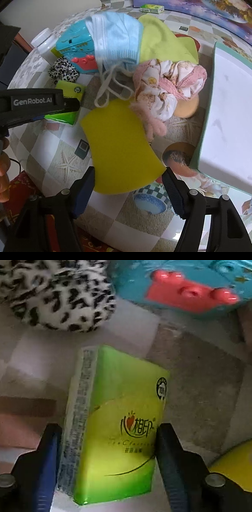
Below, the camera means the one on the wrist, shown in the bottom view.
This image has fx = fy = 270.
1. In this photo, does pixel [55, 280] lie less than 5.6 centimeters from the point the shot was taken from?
No.
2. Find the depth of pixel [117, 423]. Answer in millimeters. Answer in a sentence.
Pixel [117, 423] has a depth from the camera of 108 millimeters.
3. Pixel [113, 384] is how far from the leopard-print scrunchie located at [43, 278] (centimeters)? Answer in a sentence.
The segment joining the leopard-print scrunchie located at [43, 278] and pixel [113, 384] has a length of 5.8 centimeters.
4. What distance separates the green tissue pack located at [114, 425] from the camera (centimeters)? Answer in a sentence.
The depth of the green tissue pack located at [114, 425] is 10.7 centimeters.
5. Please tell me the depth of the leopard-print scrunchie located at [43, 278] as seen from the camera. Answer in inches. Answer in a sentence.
The estimated depth of the leopard-print scrunchie located at [43, 278] from the camera is 4.3 inches.
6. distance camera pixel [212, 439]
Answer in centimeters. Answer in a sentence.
Pixel [212, 439] lies at roughly 15.5 centimeters from the camera.
